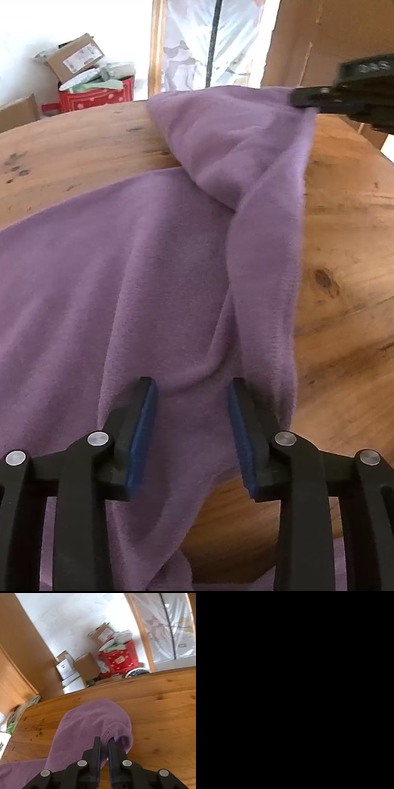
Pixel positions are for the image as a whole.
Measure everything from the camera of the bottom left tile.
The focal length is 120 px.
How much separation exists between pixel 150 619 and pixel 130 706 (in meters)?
1.389

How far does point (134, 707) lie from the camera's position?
0.230 meters

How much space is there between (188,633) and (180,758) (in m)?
1.752

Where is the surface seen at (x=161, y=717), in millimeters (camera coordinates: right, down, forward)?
(111, 44, 185)

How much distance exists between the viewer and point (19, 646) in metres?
0.832

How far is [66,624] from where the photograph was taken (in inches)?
42.12

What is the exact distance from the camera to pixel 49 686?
110.7 cm

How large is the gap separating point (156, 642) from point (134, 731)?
1.484 metres

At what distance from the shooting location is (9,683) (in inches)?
33.44

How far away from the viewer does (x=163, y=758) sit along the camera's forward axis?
5.18 inches

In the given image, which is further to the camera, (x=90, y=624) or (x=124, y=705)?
(x=90, y=624)

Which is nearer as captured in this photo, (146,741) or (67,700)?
(146,741)

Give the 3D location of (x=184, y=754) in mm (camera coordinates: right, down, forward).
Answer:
(124, 86, 118)

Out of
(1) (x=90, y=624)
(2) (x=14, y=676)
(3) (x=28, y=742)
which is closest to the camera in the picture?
(3) (x=28, y=742)

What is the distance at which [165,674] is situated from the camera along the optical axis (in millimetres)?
262

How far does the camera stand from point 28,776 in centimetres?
18.9

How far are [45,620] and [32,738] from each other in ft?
4.007
